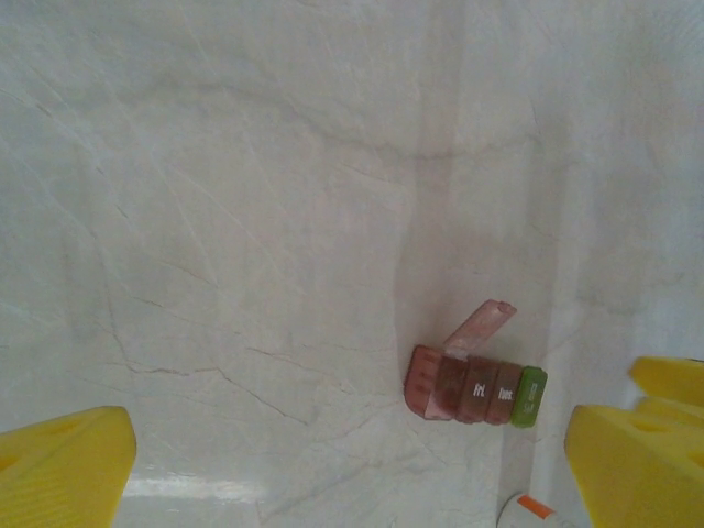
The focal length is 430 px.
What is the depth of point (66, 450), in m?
0.072
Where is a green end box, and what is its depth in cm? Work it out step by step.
Pixel: (534, 380)
Endpoints: (521, 427), (537, 367)
Span in the image = √((537 − 521)² + (427 − 367)²) = 62 px
True span ≈ 4.2 cm
Distance = focal length × true span / span in the image = 430 × 4.2 / 62 = 29.1 cm
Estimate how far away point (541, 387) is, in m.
0.296
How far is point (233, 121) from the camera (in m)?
0.177
